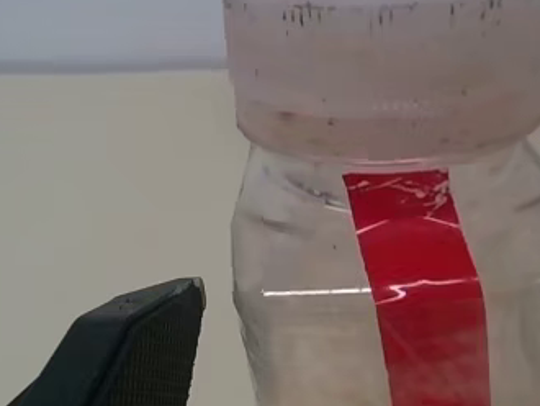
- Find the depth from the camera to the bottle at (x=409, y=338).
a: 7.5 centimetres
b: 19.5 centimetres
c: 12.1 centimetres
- a
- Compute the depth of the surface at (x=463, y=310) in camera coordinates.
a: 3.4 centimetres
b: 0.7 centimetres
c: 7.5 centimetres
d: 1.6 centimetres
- c
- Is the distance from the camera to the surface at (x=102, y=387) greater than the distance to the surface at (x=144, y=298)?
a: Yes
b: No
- b
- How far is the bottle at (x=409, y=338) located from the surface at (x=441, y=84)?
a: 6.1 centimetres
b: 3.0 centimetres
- b
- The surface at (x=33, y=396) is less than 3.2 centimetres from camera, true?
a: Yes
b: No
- b
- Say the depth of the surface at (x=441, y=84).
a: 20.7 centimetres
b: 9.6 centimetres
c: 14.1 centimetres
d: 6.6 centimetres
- d
